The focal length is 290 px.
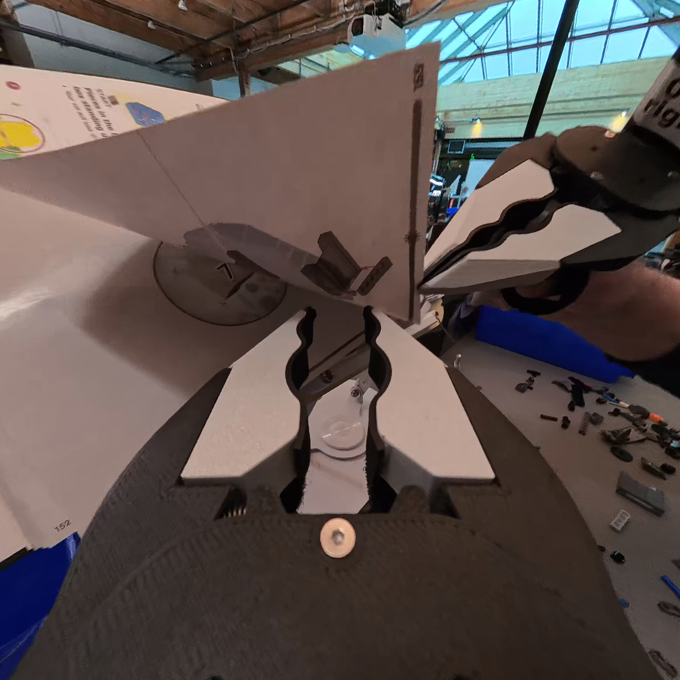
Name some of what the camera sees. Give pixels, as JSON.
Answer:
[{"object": "bench", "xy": [574, 489]}]

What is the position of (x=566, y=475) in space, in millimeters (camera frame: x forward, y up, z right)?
(369, -175, 293)

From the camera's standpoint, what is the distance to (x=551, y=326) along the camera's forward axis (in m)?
0.58

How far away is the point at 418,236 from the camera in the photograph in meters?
0.12

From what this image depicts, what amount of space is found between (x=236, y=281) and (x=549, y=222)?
7.33 inches

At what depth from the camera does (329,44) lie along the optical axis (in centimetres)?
433.7

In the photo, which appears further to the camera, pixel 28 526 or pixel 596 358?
pixel 596 358

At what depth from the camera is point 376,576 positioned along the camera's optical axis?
0.04 meters

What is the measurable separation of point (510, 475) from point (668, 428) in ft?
2.09

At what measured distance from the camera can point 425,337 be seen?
583 mm

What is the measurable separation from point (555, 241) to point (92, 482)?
0.26 m

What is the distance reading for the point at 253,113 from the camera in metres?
0.07

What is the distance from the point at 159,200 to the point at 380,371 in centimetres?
10.2

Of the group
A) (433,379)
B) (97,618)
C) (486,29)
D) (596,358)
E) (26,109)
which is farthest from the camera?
(486,29)

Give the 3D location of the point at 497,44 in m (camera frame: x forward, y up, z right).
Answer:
(4.719, 4.889, 2.604)

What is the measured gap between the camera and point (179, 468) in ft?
0.21

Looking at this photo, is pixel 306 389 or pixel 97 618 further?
pixel 306 389

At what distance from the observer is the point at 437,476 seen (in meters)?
0.06
